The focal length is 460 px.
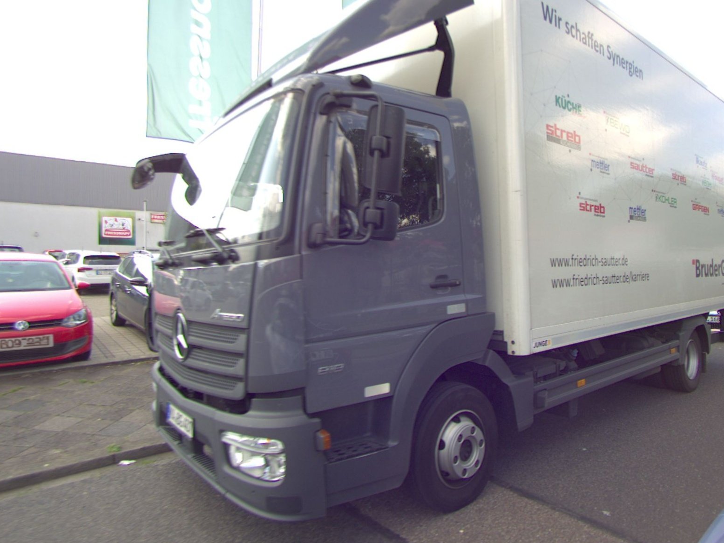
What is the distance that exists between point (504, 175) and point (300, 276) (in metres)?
1.69

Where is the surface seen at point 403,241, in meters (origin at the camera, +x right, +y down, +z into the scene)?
(0.24, -0.16, 2.61)

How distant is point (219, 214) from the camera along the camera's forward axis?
2.80 metres

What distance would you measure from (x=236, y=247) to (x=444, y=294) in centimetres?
122

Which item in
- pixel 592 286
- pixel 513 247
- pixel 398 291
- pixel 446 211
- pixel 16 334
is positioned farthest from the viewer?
pixel 16 334

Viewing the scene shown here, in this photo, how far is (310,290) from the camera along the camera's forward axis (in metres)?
2.23

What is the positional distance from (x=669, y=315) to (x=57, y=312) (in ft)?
23.3

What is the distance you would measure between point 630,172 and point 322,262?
327 centimetres

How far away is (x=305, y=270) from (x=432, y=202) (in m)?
1.13

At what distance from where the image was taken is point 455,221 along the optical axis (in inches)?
112

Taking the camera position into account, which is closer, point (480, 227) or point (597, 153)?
point (480, 227)

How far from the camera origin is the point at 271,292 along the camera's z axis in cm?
214

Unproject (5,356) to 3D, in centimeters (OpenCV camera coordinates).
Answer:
(-418, 96, 559)

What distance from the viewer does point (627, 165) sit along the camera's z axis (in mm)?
4050

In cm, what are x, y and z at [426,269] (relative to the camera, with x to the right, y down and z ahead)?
(38, -1, 269)

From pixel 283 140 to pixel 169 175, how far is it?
123cm

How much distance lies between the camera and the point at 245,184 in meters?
4.28

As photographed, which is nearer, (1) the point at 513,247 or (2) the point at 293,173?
(2) the point at 293,173

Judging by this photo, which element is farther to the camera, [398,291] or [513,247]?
[513,247]

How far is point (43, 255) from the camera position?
23.7 feet

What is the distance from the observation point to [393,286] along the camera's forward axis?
2.52 m

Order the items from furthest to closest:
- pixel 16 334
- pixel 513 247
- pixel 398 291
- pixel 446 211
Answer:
1. pixel 16 334
2. pixel 513 247
3. pixel 446 211
4. pixel 398 291

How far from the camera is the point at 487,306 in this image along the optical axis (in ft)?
10.6
